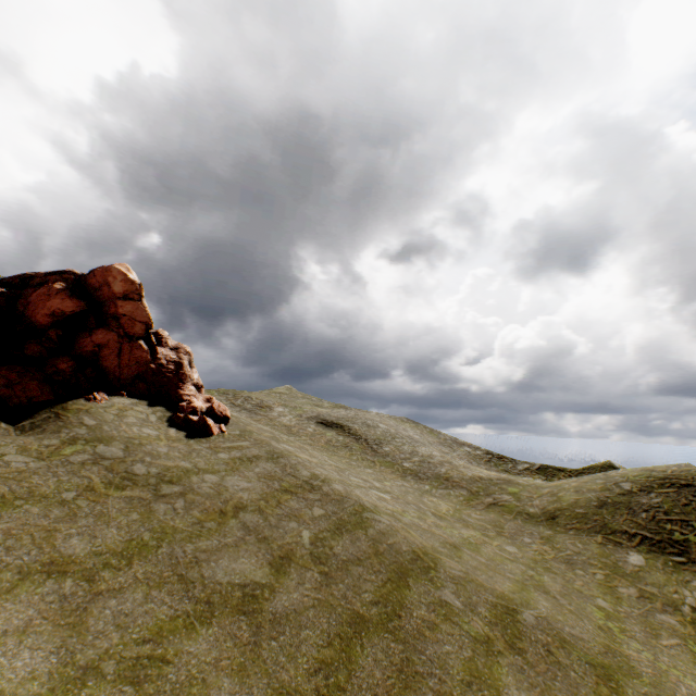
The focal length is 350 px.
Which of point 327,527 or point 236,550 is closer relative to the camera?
point 236,550

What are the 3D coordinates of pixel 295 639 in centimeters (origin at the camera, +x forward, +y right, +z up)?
(968, -147, -812)

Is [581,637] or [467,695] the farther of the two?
[581,637]

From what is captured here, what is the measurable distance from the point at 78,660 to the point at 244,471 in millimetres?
9553

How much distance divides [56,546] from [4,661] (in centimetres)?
345

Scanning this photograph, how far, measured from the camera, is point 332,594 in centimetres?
1144

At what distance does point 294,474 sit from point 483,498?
1839 cm

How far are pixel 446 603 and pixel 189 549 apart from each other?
9044 mm

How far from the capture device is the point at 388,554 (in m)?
13.9

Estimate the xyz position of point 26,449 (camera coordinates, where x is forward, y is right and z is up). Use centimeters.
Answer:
(1362, -1257, -398)

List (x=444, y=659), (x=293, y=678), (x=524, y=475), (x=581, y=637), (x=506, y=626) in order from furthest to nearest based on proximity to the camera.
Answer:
(x=524, y=475), (x=581, y=637), (x=506, y=626), (x=444, y=659), (x=293, y=678)

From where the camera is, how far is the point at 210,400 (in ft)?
77.5

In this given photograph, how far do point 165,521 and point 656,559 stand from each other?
2604 centimetres

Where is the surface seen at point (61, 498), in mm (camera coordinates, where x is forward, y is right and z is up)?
(11875, -9778, -5140)

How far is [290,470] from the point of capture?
18.4 m

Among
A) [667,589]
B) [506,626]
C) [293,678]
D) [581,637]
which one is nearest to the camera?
[293,678]

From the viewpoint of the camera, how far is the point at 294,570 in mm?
12016

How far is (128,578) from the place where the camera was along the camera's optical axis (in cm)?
998

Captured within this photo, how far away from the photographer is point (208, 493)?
1464 cm

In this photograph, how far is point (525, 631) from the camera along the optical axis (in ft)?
39.8

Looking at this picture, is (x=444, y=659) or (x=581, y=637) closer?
(x=444, y=659)

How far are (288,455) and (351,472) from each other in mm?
6717

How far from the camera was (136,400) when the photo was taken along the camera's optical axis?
2091 centimetres
